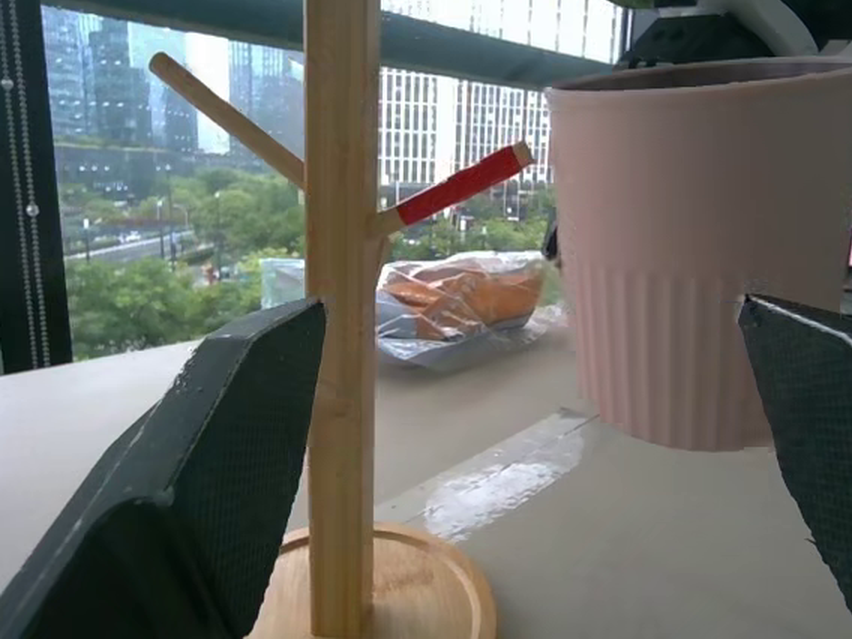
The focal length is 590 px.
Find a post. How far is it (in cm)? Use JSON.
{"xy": [341, 12], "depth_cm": 17.1}
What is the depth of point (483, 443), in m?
0.449
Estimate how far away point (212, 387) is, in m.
0.065
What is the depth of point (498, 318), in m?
0.658
